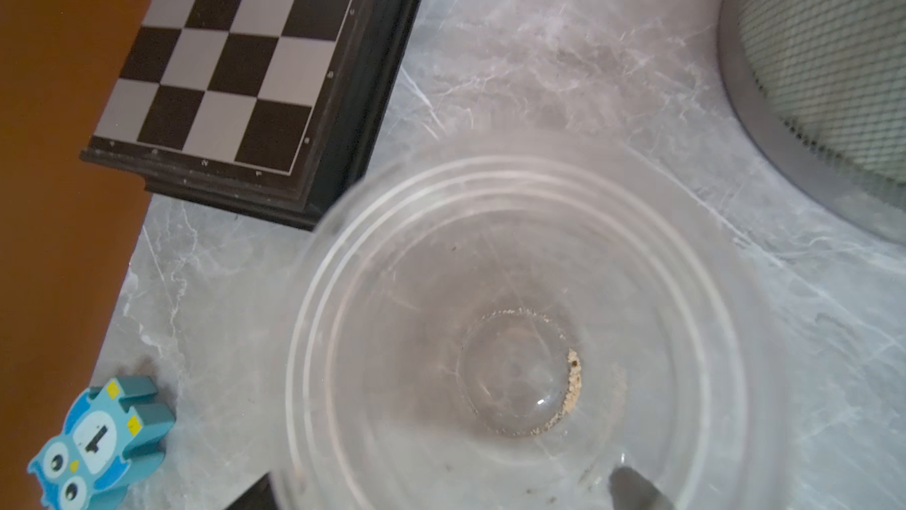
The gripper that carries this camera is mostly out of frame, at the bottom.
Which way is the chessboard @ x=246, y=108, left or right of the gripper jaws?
left

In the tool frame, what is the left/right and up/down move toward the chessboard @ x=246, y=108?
left by 11.0 cm; up by 9.1 cm

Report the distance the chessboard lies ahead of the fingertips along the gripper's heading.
14.1 cm

